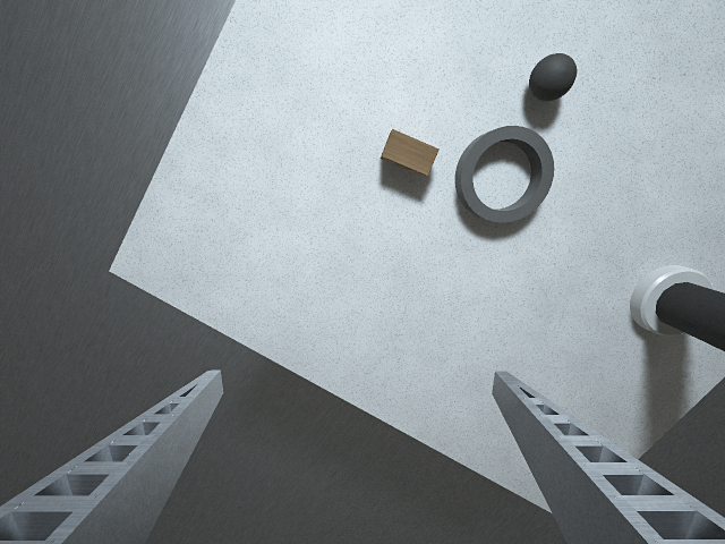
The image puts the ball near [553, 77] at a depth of 322 mm.
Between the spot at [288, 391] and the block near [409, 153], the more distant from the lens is the spot at [288, 391].
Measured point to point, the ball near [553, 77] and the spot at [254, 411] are 1500 mm apart.
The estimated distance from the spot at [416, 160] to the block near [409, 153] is 10 mm.
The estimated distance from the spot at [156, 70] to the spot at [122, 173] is 365 mm.
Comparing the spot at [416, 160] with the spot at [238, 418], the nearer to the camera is the spot at [416, 160].
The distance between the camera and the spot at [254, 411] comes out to 1415 mm.
